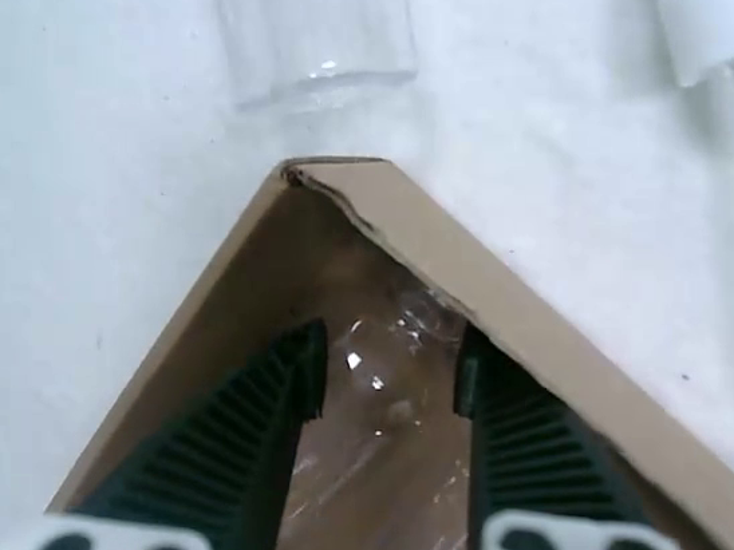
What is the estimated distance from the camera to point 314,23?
0.538ft

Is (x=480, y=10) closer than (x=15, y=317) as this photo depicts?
Yes

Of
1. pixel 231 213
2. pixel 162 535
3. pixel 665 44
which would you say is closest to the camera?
pixel 162 535

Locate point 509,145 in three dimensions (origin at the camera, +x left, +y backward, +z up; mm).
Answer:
(-35, -149, 32)

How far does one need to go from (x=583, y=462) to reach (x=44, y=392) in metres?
0.212

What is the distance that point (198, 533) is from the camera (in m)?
0.083

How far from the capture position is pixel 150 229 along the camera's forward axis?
20.0cm

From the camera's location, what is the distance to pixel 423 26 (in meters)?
0.152

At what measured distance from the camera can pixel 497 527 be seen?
0.079 m

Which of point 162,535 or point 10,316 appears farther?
point 10,316

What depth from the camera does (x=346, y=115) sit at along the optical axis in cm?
16.5

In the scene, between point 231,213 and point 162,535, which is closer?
point 162,535

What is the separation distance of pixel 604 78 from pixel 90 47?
15.8cm

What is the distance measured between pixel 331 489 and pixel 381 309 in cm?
5.8

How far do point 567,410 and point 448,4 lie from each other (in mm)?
101

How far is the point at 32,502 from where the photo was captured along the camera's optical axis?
0.247 metres

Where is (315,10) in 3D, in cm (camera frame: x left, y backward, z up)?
(1.4, -16.3, 7.1)

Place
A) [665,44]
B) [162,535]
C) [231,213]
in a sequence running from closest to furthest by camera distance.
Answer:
[162,535], [665,44], [231,213]

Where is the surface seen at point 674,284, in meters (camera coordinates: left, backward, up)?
(-0.070, -0.139, -0.002)

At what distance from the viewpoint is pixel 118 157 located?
7.90 inches

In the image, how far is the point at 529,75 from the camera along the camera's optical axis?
0.144 meters

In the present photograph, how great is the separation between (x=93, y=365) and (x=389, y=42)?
0.155 m

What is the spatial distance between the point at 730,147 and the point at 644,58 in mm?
27
